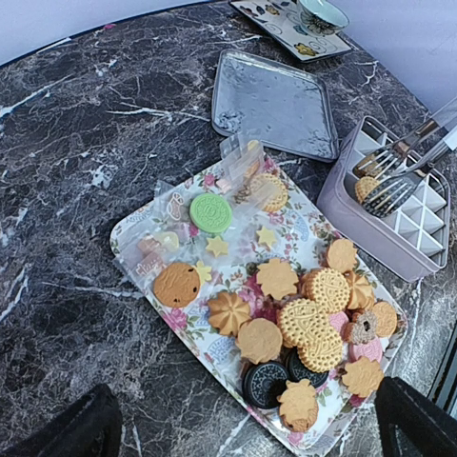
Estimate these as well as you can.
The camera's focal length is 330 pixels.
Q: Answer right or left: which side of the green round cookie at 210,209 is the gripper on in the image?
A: right
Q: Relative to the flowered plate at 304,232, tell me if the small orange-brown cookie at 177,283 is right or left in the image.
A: left
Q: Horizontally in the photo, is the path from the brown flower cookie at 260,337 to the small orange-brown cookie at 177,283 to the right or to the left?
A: left
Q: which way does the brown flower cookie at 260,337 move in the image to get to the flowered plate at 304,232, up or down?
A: up
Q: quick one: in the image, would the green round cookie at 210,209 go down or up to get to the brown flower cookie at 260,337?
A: down
